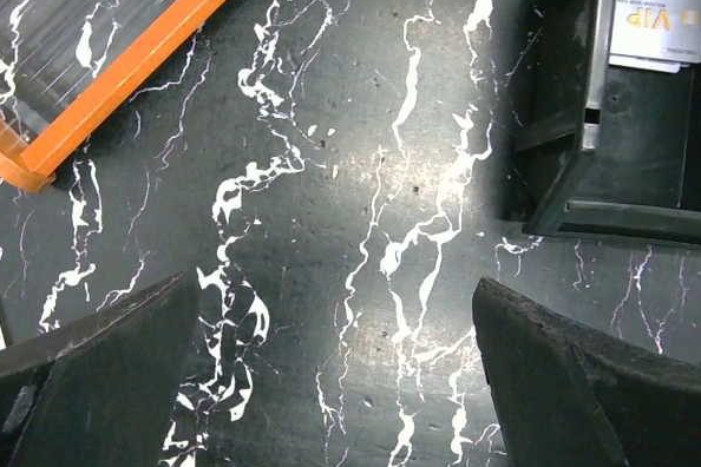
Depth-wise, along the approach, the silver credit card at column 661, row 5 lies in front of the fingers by 203 mm.
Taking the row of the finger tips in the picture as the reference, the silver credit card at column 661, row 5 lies above it.
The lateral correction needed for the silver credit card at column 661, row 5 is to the right.
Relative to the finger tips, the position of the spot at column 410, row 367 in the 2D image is lower.
